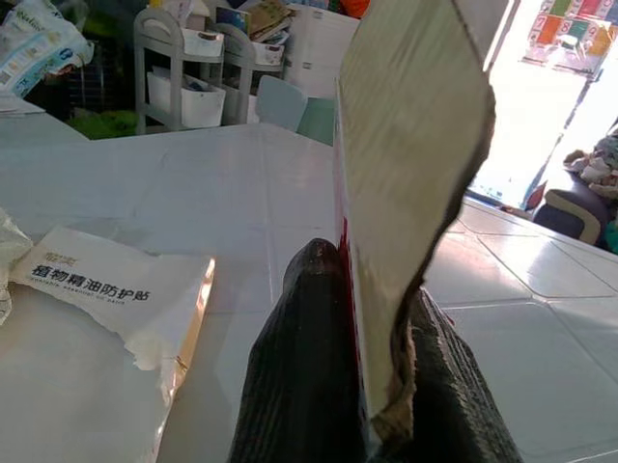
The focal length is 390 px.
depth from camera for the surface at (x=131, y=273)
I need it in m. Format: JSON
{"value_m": 0.228}
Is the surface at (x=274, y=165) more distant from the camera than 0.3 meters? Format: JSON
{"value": true}
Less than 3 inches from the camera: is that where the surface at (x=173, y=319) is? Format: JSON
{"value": false}
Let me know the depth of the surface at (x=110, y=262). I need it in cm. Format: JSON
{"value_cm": 23.2}
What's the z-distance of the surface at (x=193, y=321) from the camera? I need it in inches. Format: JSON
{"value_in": 8.1}
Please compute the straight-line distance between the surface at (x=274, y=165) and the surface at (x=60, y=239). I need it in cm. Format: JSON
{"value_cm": 27.0}
